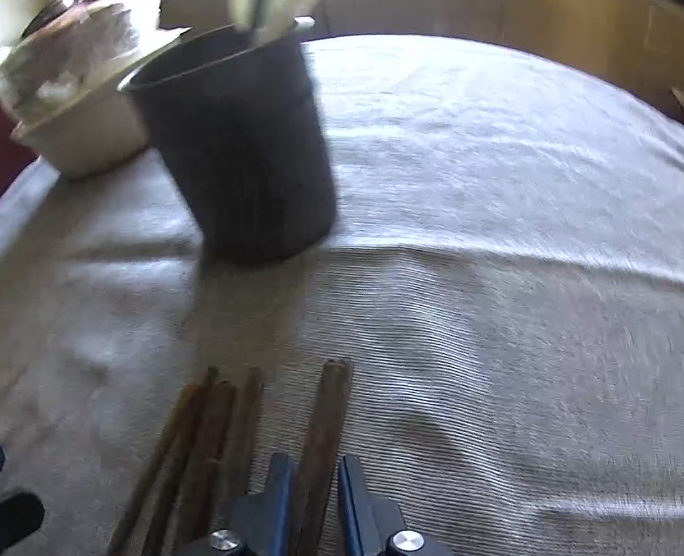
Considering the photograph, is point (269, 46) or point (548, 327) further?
point (548, 327)

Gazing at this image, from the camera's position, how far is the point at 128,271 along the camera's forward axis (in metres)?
0.206

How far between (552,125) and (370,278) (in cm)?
20.9

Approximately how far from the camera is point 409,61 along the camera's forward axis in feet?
1.175

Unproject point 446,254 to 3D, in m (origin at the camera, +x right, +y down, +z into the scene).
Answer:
(0.048, -0.012, 0.176)

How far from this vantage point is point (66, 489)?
124 millimetres

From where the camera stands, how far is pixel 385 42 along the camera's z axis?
16.36 inches

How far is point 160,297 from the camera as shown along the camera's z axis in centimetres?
18.8

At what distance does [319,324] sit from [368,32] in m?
0.937

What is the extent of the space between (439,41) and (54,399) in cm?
50.6

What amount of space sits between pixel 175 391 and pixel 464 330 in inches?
4.82

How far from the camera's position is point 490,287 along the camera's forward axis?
0.535 feet

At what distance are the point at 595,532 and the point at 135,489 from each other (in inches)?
6.89

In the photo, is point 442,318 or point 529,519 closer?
point 529,519

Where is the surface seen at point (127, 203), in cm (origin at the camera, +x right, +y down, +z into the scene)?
(-15.6, -6.3, 25.8)

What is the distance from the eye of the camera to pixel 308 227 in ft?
0.608

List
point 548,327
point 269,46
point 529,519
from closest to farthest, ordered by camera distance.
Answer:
point 529,519 < point 269,46 < point 548,327

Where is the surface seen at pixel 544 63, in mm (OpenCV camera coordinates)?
(227, -255, 354)

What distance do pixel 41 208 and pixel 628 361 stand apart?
1.521 ft

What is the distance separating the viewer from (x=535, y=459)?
11.4 centimetres

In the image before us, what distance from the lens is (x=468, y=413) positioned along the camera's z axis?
12.9cm

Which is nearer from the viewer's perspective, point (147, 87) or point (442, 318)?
point (147, 87)

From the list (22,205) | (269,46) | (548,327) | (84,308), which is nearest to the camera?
(269,46)
